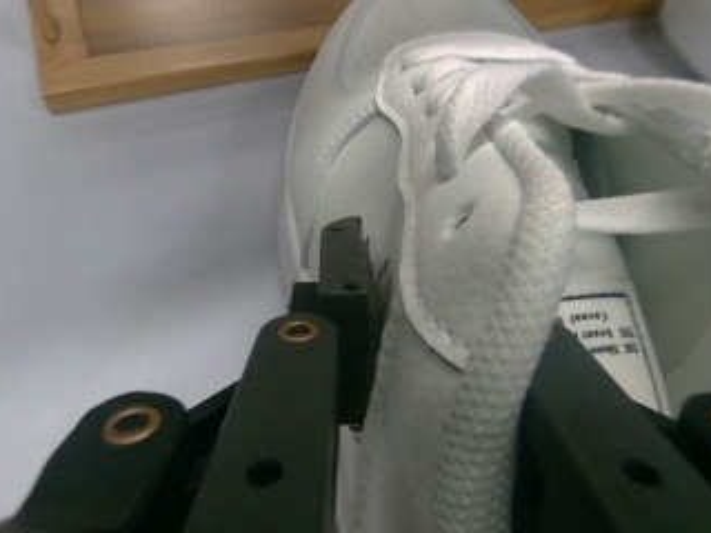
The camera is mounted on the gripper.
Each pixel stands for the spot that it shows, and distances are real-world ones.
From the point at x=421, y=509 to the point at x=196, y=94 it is 19.8 cm.
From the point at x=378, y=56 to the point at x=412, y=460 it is 11.0 cm.
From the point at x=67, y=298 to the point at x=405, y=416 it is 13.0 cm.
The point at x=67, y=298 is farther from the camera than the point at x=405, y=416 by 8.2 cm.
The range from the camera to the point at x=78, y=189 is 17.8 cm.
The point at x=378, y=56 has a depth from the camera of 13.7 cm.
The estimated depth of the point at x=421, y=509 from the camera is 7.0 cm.
